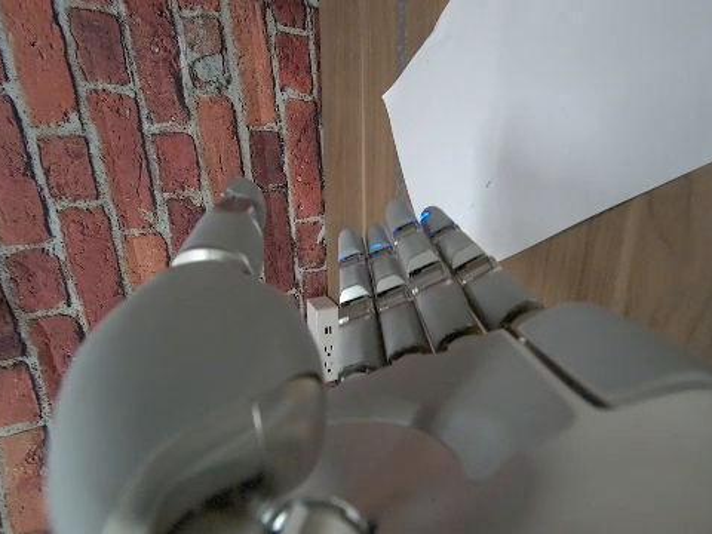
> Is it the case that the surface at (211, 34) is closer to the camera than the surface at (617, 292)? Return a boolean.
false
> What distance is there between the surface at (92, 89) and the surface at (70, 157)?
~9.5 centimeters
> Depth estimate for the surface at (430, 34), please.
~33.0 centimeters
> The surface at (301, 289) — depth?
~68.0 centimeters
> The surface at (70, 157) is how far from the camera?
~48.9 centimeters
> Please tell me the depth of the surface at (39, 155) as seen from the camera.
~47.4 centimeters
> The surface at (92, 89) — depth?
~48.6 centimeters
